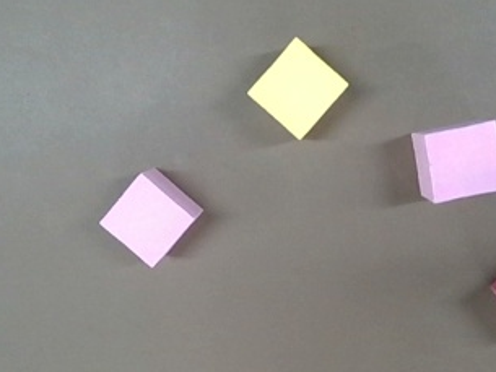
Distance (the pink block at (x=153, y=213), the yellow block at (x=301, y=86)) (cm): 16.8
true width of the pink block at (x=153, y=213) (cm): 6.2
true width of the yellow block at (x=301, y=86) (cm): 6.0
